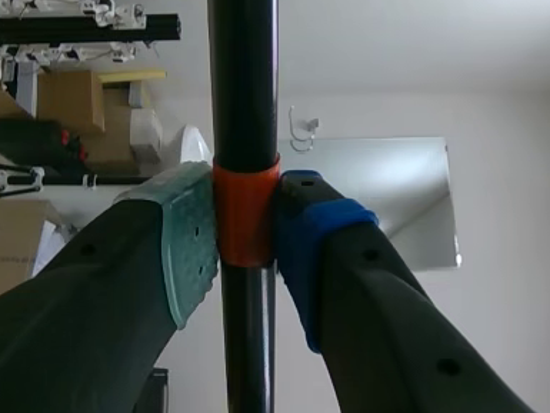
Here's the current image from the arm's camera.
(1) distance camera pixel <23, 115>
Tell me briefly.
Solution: Somewhere near 2.13 m.
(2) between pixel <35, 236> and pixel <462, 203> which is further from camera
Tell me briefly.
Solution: Pixel <462, 203>, I'd say.
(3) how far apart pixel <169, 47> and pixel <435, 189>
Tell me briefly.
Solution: 1.36 m
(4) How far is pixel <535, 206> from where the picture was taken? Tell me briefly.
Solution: The camera is 2.58 m from pixel <535, 206>.
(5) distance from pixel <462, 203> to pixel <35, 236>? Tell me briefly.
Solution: About 1.81 m.
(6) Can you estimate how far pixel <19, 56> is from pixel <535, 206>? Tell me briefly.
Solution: roughly 2.26 m
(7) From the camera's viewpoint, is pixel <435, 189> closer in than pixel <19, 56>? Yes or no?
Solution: No.
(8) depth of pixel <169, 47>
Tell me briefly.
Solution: I'd say 2.15 m.
